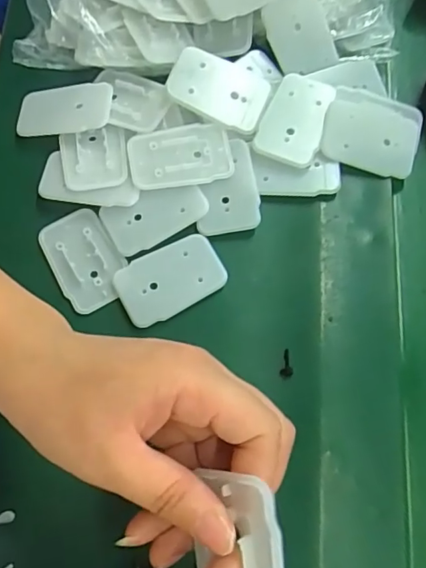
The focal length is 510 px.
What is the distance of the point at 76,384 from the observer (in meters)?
0.178

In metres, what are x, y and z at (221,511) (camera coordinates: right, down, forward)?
(0.003, 0.082, 0.180)

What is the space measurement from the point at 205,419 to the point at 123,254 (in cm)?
18.2

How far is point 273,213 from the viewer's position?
1.155ft

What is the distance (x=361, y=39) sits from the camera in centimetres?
38.4

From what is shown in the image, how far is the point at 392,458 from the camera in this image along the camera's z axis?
0.302 metres

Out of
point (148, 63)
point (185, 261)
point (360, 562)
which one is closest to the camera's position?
point (360, 562)

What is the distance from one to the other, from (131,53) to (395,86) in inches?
7.65

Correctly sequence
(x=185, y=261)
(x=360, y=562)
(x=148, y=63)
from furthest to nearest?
(x=148, y=63) > (x=185, y=261) > (x=360, y=562)

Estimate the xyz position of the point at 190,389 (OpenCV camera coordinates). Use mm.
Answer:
(-8, 37, 178)

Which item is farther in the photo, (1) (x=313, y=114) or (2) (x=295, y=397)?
(1) (x=313, y=114)

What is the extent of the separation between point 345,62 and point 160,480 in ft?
1.058

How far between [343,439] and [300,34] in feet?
0.898

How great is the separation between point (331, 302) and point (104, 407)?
197 millimetres

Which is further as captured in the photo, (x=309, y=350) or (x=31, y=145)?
(x=31, y=145)

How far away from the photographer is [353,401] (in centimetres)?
31.5

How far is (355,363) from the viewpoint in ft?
1.058

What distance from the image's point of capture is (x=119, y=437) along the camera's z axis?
17.6 centimetres

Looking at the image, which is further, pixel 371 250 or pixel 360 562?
pixel 371 250

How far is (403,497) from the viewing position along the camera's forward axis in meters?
0.293

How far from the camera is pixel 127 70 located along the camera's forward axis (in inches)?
14.83

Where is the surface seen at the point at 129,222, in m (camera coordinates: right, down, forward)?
(-0.057, -0.041, 0.345)
